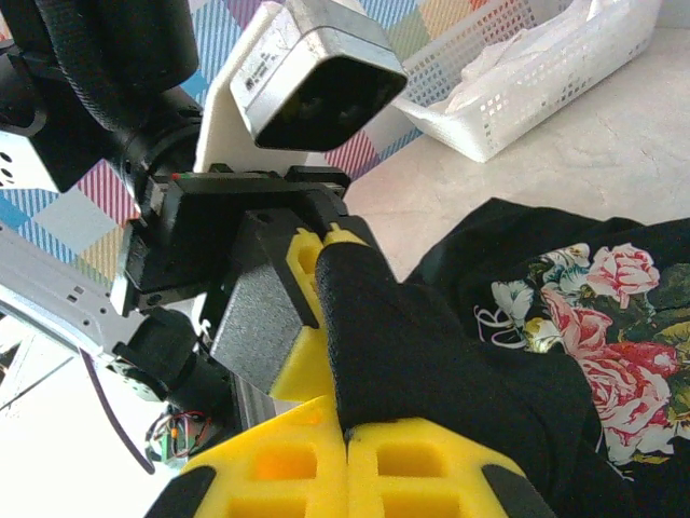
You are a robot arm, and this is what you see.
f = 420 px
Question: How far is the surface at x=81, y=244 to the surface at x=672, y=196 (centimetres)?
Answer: 79 centimetres

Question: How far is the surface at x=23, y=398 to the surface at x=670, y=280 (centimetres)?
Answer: 104 centimetres

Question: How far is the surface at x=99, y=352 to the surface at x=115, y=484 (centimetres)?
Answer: 22 centimetres

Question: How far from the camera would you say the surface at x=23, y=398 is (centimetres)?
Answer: 82 centimetres

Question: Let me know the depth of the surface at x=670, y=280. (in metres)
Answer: 0.33 metres

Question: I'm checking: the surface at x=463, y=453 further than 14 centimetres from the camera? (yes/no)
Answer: no

